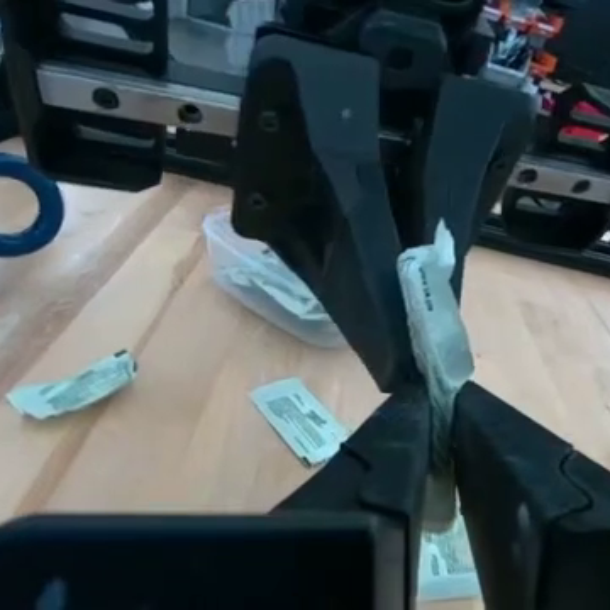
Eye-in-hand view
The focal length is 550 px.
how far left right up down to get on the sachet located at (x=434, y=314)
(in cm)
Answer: 0.0 cm left and 1.7 cm up to line up with the sachet located at (x=434, y=314).
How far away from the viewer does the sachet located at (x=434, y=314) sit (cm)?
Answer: Estimated at 10.6 cm.
